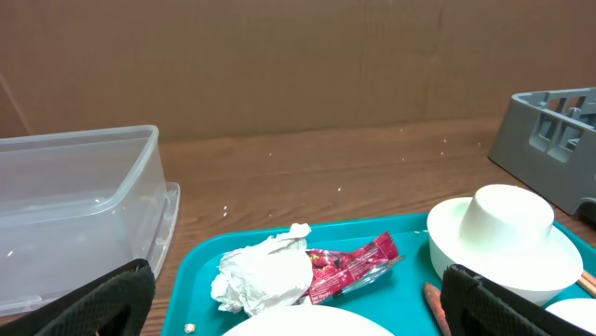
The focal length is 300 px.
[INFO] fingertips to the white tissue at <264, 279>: 17 cm.
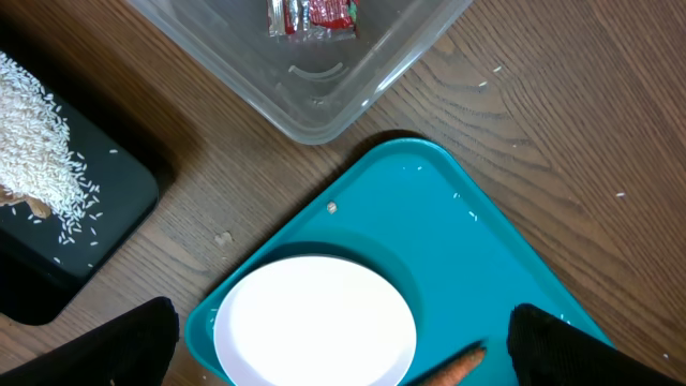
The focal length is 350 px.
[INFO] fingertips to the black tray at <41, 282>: 35 cm.
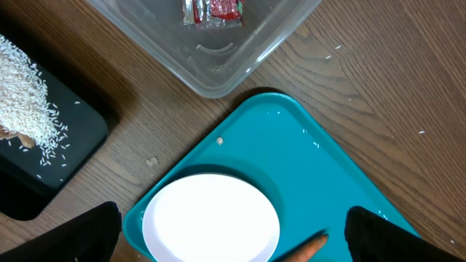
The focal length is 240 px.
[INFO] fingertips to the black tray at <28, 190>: 35 cm.
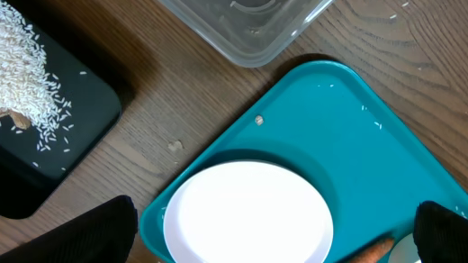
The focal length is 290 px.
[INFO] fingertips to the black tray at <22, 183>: 36 cm.
